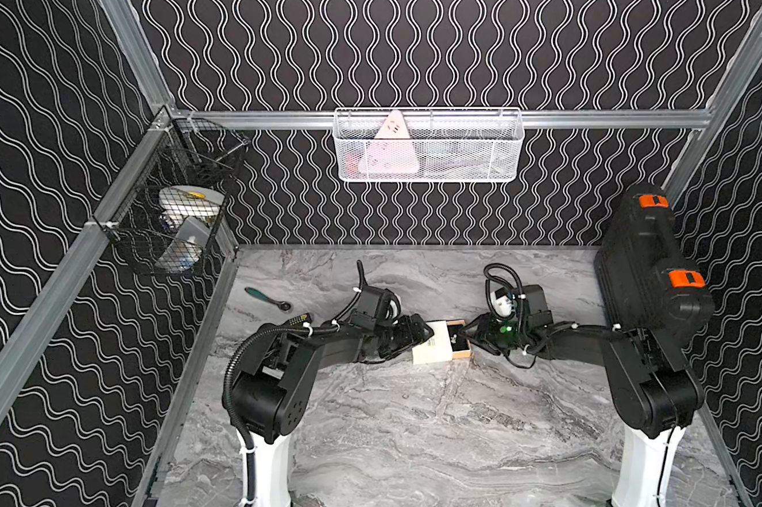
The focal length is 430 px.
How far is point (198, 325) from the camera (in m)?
1.108
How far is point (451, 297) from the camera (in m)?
1.122
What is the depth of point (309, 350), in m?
0.554
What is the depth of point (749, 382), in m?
0.847
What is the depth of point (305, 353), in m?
0.554
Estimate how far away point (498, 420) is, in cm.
91.5
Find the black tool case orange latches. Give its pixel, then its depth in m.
(658, 294), 0.814 m
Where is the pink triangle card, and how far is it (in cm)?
(391, 151), 87.8 cm
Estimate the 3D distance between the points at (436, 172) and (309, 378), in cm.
54.8
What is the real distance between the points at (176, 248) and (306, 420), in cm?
43.7
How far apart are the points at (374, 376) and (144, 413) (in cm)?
47.6
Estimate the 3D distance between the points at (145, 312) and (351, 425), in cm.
48.3
